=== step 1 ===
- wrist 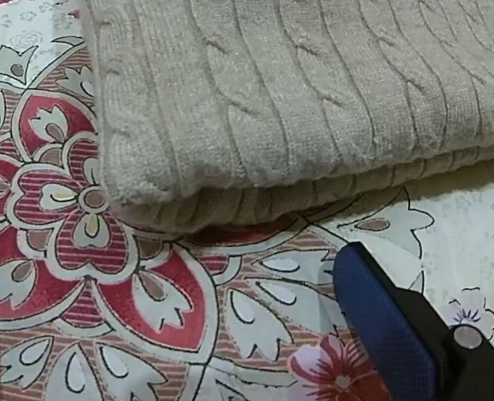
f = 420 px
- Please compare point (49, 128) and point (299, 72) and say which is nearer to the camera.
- Point (299, 72) is closer to the camera.
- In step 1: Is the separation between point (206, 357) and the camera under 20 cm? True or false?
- True
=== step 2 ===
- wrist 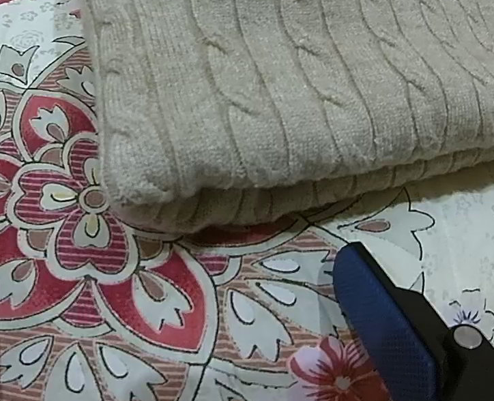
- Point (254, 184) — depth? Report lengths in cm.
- It's 9.6 cm away.
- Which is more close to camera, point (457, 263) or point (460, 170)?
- Going with point (457, 263).
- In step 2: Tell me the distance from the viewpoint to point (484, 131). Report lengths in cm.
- I'd say 11.7 cm.
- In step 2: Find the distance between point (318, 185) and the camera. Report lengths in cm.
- 11.8 cm.
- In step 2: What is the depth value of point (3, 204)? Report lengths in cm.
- 11.2 cm, roughly.
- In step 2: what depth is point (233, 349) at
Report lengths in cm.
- Approximately 10.5 cm.
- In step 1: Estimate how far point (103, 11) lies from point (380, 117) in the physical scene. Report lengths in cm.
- About 8.0 cm, straight-line.
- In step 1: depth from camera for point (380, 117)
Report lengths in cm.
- Depth: 10.7 cm.
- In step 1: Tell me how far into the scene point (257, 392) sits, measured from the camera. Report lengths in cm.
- It's 10.0 cm away.
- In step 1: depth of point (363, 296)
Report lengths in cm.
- Around 10.2 cm.
